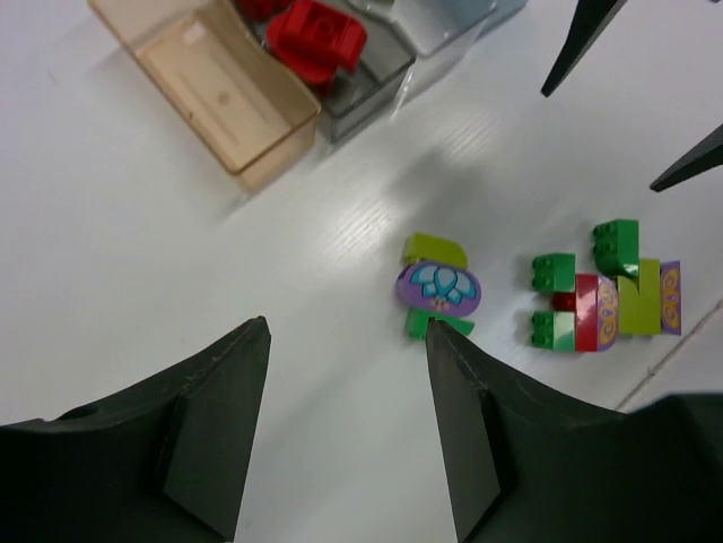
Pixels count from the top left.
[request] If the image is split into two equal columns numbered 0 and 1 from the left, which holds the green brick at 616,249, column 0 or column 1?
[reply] column 1
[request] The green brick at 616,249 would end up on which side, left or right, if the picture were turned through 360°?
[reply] right
